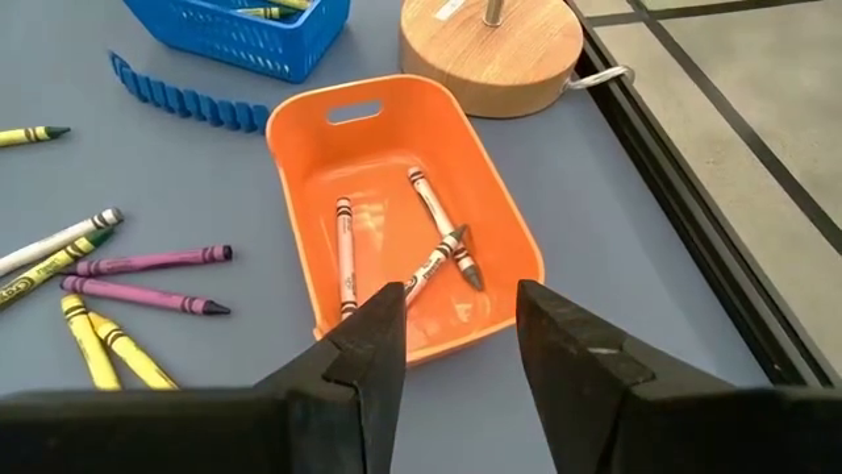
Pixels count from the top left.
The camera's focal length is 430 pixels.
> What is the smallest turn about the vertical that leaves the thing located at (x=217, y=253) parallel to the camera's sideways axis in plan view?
9°
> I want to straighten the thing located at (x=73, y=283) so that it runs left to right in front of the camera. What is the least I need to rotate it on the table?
9°
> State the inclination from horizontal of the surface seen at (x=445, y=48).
0°
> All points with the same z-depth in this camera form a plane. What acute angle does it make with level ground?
30°
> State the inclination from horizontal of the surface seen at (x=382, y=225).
1°
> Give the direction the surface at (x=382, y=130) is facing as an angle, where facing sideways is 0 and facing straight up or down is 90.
11°
